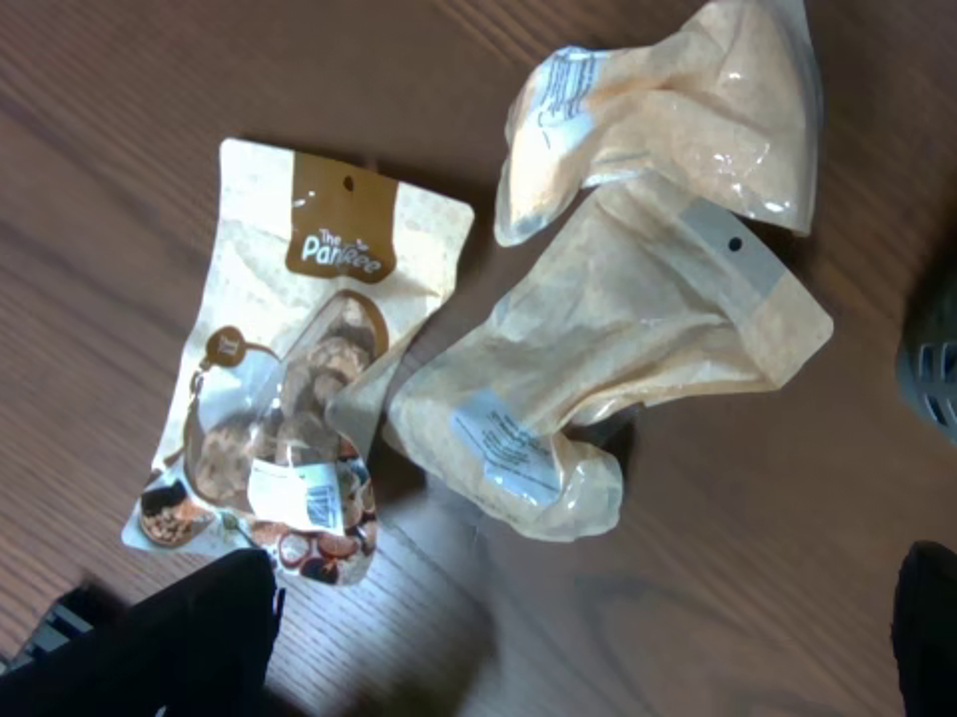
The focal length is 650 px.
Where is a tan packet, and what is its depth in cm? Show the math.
Pixel: (658, 311)
Edge pixels: (477, 502), (746, 230)
Size in the image = √((746 - 477)² + (502 - 230)²) = 383 px
True size ≈ 20.3 cm
Depth = focal length × true size / size in the image = 650 × 20.3 / 383 = 34.5 cm
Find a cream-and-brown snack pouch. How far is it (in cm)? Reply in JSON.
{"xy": [339, 239], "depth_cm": 35.6}
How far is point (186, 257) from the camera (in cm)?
36.8
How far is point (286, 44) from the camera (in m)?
0.366
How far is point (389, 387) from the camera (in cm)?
36.9
